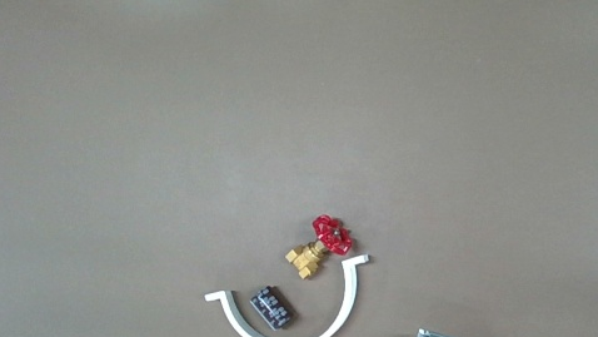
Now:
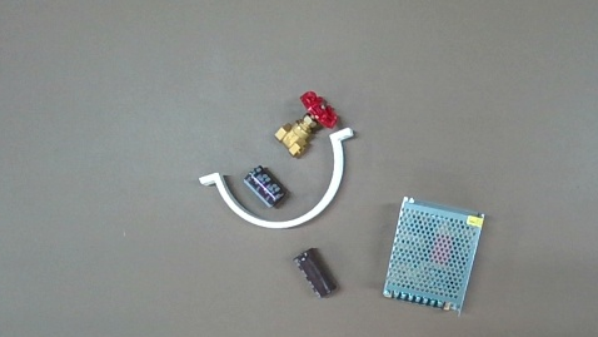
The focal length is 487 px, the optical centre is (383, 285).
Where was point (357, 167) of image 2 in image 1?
[370, 293]
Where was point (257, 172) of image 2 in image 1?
[263, 294]
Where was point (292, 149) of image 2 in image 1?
[302, 273]
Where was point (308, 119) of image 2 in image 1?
[320, 244]
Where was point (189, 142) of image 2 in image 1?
[199, 254]
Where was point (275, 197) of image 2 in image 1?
[281, 321]
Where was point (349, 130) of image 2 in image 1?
[364, 257]
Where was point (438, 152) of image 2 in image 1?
[460, 284]
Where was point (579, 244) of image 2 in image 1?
out of view
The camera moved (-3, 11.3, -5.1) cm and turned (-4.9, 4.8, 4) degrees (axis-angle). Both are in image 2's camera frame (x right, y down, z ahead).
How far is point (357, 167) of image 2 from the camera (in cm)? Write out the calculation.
Same point in image 1: (370, 293)
Lens distortion: small
Without the rotation = (370, 293) rotated by (4.9, -4.8, -4) degrees = (328, 254)
Parallax in y = 254 - 167 = 87 px
Pixels from centre = 254 - 285 = -31 px
Depth = (focal length * move down - pixels from centre * move ahead) / parallax = (487 * 11.3 - (-31) * (-5.1)) / 87 = (5503.1 - 158.1) / 87 = 5345 / 87 = 61.4 cm
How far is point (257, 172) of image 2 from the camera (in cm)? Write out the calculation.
Same point in image 1: (263, 294)
Lens distortion: small
Without the rotation = (263, 294) rotated by (4.9, -4.8, -4) degrees = (218, 262)
Parallax in y = 262 - 172 = 90 px
Pixels from centre = 262 - 285 = -23 px
Depth = (focal length * move down - pixels from centre * move ahead) / parallax = (487 * 11.3 - (-23) * (-5.1)) / 90 = (5503.1 - 117.3) / 90 = 5385.8 / 90 = 59.8 cm
